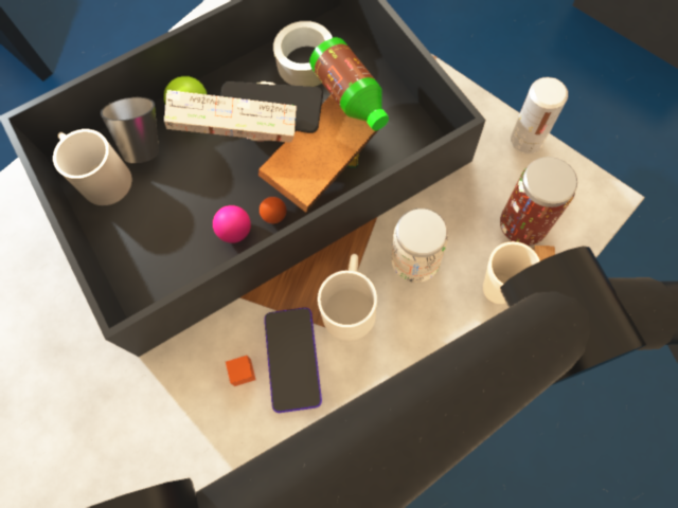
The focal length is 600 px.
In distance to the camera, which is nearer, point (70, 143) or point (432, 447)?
point (432, 447)

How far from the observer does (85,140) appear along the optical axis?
928mm

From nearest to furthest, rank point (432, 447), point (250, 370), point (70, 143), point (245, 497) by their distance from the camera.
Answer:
1. point (245, 497)
2. point (432, 447)
3. point (250, 370)
4. point (70, 143)

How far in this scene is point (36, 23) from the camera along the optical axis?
7.227 feet

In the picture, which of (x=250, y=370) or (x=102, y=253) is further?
(x=102, y=253)

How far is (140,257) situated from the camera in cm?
93.3

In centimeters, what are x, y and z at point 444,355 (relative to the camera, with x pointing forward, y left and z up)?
(32.3, -5.7, -5.5)

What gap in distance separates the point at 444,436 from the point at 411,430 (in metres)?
0.020

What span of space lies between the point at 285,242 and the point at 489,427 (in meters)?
0.551

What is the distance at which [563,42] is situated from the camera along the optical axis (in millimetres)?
2067

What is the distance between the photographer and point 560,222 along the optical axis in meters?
0.925

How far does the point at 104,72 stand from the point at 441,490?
1.288 metres

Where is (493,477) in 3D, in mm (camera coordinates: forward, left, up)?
(1589, -409, -595)

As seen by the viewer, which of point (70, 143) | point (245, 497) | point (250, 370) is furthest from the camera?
point (70, 143)

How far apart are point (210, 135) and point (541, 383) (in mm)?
786

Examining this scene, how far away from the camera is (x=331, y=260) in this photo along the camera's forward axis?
3.017 ft

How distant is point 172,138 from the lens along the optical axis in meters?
1.007

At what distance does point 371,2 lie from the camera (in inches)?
38.12

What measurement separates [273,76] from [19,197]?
1.536 ft

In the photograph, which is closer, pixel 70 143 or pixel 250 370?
pixel 250 370

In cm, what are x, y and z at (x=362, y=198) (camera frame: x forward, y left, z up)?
(84.8, -3.4, 7.9)

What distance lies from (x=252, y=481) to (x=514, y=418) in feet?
5.067

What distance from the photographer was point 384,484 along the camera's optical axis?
251 mm
